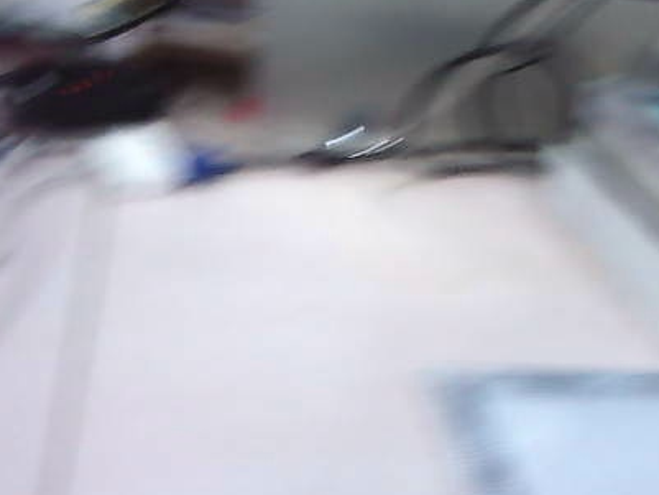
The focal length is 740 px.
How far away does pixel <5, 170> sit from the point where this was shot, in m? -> approx. 0.453 m
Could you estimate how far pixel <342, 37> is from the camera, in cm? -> approx. 54.9 cm
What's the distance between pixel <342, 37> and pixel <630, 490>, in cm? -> approx. 37.0 cm
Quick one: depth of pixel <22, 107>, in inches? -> approx. 19.9 in
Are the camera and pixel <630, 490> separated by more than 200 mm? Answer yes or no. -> yes
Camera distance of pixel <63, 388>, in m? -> approx. 0.325 m
